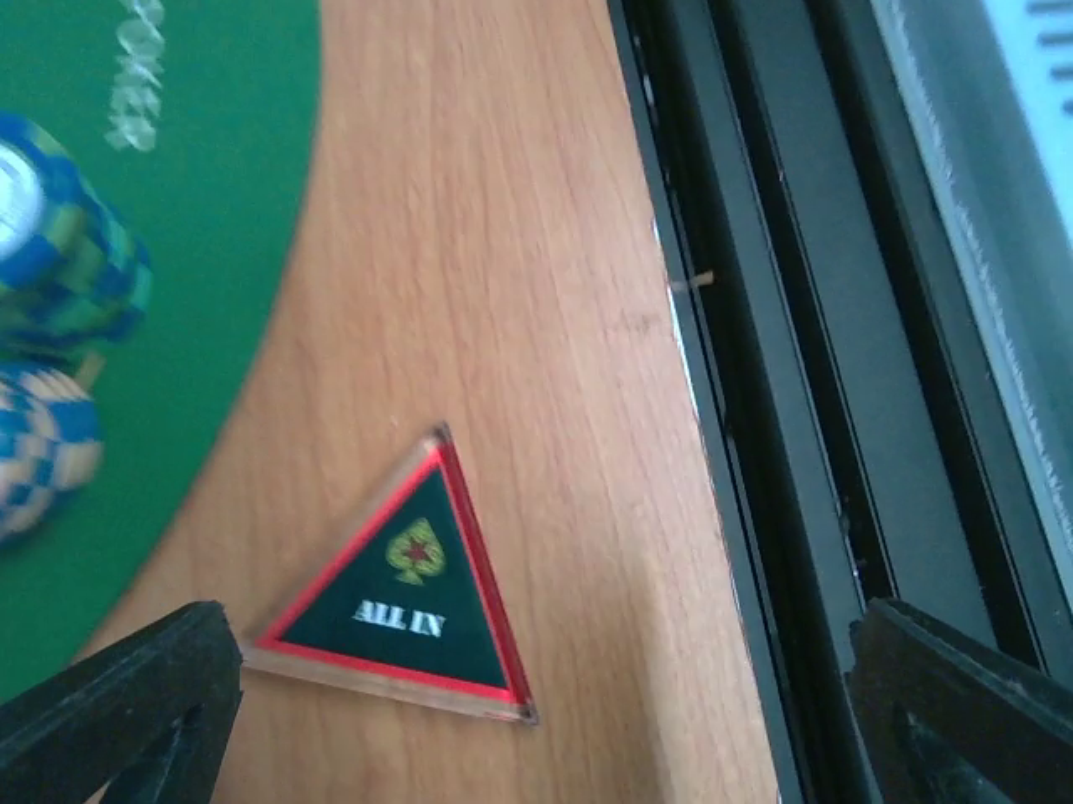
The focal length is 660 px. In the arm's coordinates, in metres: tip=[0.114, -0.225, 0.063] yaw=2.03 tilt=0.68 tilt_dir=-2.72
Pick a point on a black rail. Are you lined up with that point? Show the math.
Black rail: at (805, 335)
Where the gripper would land if lowered straight down: (532, 615)
Gap right in the image ≈ 0.068 m
Gap up in the image ≈ 0.068 m
Image right, in the arm's axes = (cos(yaw), sin(yaw)) = (cos(2.03), sin(2.03)) = (-0.443, 0.896)
Image up, in the arm's axes = (-sin(yaw), cos(yaw)) = (-0.896, -0.443)
Move = gap right * image right + gap up * image up = 0.068 * (-0.443, 0.896) + 0.068 * (-0.896, -0.443) = (-0.091, 0.031) m
Goal = tip + move = (0.114, -0.225) + (-0.091, 0.031) = (0.023, -0.194) m
Length of the move = sqrt((-0.091)^2 + 0.031^2) = 0.096 m
Lined up (within 0.02 m)? 0.096 >= 0.02, so no
